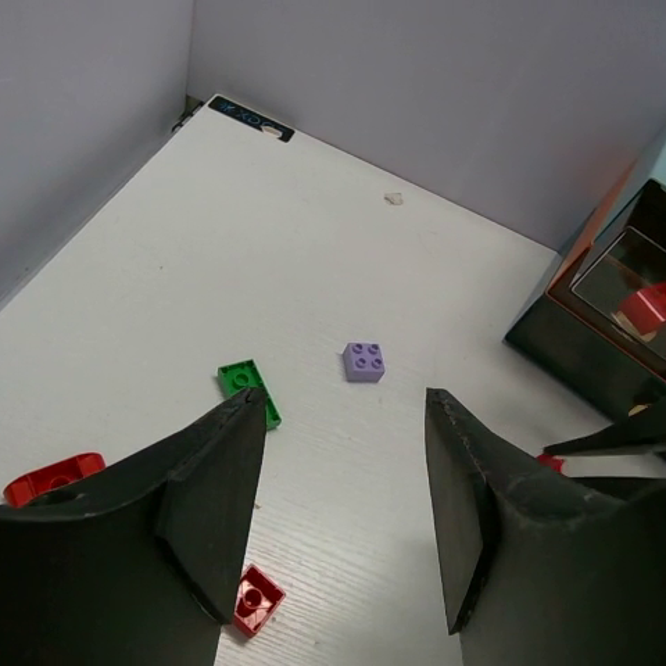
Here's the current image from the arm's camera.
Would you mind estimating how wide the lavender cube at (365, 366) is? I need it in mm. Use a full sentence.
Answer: The lavender cube at (365, 366) is roughly 36 mm across.
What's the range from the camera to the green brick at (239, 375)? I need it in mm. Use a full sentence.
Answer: The green brick at (239, 375) sits 464 mm from the camera.
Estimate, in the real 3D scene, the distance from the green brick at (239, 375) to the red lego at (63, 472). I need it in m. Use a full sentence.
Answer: The distance of the green brick at (239, 375) from the red lego at (63, 472) is about 0.151 m.
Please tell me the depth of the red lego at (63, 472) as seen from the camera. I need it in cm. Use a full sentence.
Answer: The distance from the camera to the red lego at (63, 472) is 36.6 cm.
